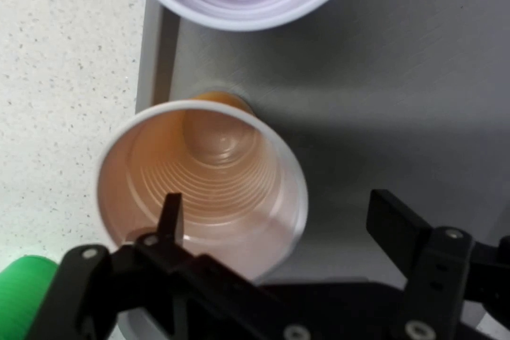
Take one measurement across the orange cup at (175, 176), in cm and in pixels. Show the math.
Physical span: about 8.8 cm
Edge pixels: (99, 157), (307, 210)
Apparent span = sqrt((307 - 99)^2 + (210 - 157)^2) = 215 px
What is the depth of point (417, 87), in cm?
23.4
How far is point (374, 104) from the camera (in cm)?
24.1
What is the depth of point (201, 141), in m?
0.256
